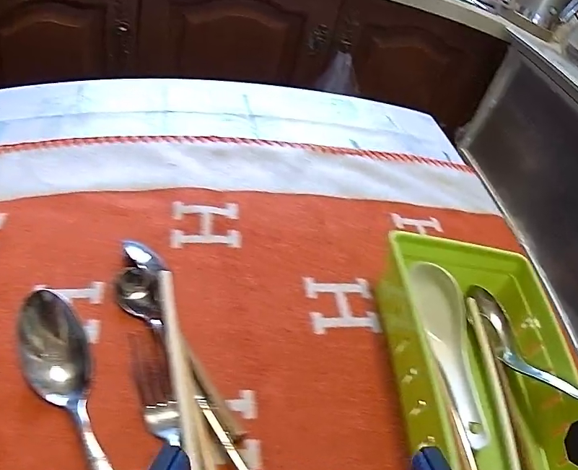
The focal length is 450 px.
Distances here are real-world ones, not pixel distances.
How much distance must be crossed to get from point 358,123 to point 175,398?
367 millimetres

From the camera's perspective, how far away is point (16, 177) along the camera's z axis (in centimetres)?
30.9

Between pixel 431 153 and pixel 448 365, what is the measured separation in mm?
285

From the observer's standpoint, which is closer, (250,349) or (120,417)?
(120,417)

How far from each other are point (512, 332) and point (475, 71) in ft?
2.63

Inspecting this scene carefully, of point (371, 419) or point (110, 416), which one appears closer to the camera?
point (110, 416)

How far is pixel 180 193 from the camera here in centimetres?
32.5

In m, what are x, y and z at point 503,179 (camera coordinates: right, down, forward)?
(0.440, -0.136, 0.850)

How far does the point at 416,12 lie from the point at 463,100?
0.862ft

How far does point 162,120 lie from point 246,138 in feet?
0.27

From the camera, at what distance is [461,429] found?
22.6cm

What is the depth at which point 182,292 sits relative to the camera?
264 mm

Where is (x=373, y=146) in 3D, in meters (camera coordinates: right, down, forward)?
(0.085, -0.094, 0.449)

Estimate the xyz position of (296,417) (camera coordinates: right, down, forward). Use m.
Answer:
(0.004, 0.096, 0.221)

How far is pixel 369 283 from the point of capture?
0.30 meters

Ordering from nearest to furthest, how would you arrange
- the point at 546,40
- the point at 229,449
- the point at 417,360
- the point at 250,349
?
the point at 229,449 < the point at 417,360 < the point at 250,349 < the point at 546,40

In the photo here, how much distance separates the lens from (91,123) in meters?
0.38

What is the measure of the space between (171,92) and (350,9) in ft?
1.62

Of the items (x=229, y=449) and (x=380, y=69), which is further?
(x=380, y=69)

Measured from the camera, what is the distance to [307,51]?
2.722 ft

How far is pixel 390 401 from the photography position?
0.789 ft

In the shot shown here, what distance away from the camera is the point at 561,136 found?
69.8 centimetres

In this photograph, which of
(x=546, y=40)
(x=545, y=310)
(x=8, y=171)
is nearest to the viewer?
(x=545, y=310)
